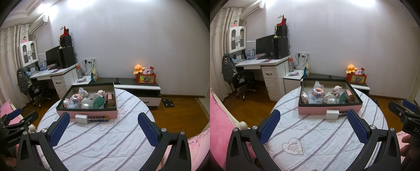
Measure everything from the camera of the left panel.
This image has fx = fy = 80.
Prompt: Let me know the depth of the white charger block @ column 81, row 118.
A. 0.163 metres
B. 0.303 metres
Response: B

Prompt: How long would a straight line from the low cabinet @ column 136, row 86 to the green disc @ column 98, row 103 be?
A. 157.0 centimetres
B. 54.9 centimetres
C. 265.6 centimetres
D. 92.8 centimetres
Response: D

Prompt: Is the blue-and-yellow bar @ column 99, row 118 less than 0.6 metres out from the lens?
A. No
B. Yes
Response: B

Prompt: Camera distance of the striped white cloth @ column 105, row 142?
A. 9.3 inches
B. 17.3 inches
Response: A

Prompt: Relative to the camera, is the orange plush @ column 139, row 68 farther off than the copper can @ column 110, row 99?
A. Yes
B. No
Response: A

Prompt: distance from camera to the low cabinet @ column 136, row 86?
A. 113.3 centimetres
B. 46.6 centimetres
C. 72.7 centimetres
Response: A

